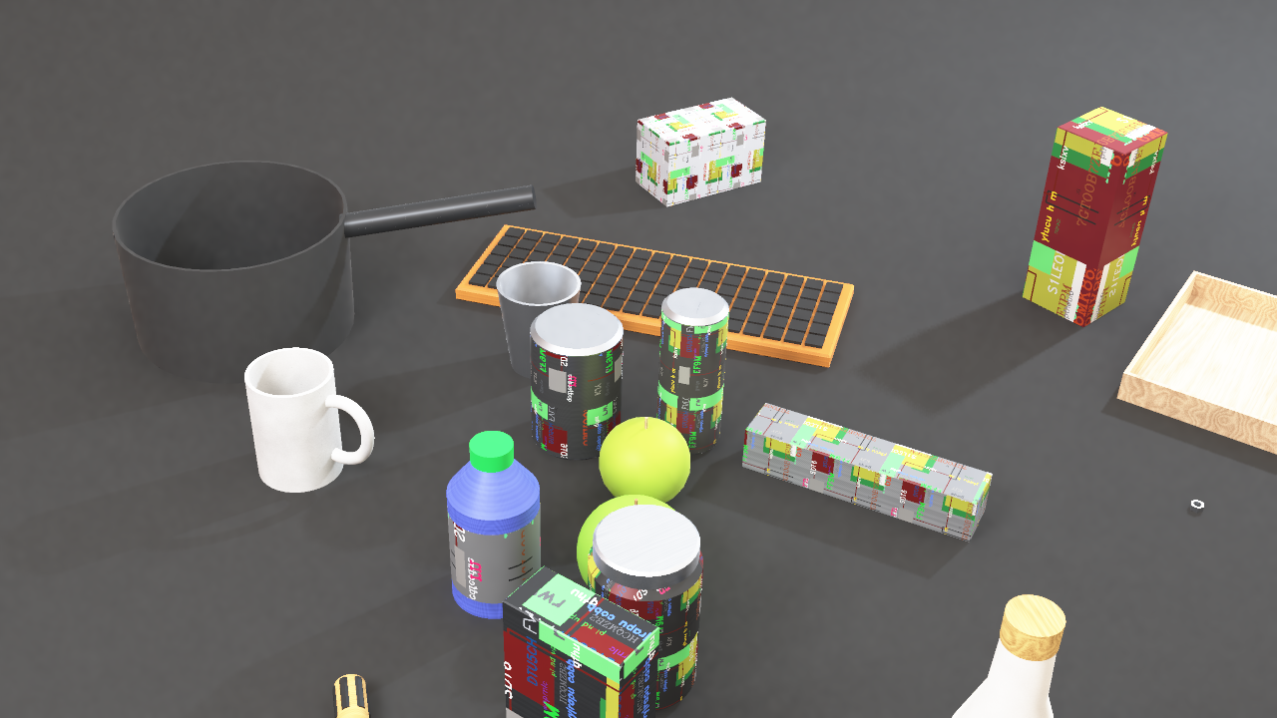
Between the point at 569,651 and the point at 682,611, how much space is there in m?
0.155

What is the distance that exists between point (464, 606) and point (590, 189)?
2.117ft

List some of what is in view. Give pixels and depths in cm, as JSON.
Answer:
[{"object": "can", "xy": [692, 365], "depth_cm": 115.8}, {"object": "box", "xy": [1092, 214], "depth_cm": 133.4}]

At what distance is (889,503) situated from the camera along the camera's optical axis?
1150 mm

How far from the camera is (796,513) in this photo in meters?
1.157

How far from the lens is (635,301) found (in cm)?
137.6

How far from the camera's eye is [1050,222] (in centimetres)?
137.3

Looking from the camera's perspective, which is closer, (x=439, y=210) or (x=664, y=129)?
(x=439, y=210)

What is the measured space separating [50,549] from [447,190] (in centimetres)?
62.2

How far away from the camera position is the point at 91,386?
49.97 inches

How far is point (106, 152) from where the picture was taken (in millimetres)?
1629

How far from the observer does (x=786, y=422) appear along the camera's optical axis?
1.189 meters

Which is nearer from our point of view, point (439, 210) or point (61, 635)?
point (61, 635)

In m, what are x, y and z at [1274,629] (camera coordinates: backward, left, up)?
(-1.065, -0.459, -0.196)

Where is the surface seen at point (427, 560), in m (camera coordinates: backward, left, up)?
(-1.100, 0.157, -0.151)

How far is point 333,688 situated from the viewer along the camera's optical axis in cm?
97.5

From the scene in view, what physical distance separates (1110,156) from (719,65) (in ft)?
2.238

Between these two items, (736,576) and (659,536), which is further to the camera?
(736,576)
